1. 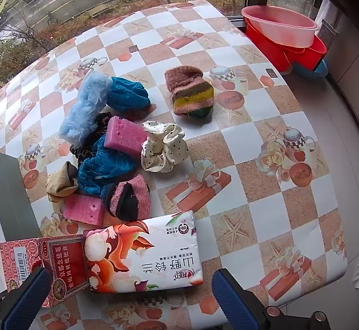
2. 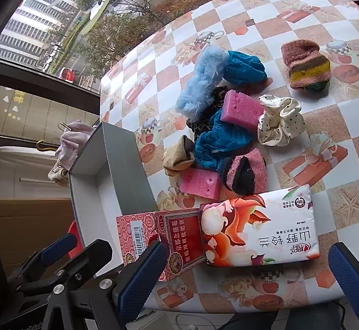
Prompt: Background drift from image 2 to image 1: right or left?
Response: Left.

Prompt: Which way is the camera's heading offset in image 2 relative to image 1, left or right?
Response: Left.

